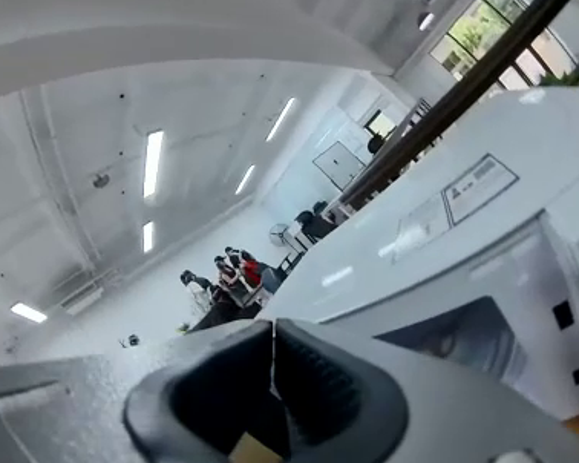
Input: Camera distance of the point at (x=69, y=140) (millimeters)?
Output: around 1820 mm
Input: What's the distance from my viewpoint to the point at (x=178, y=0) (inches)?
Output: around 33.1 in
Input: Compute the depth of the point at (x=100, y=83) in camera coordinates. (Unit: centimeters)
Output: around 165.9 cm
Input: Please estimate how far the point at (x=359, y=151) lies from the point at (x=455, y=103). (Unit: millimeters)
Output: around 4669 mm
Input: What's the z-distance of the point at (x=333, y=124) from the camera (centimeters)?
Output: around 496.9 cm
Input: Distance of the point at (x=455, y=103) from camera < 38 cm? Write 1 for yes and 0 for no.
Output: 0
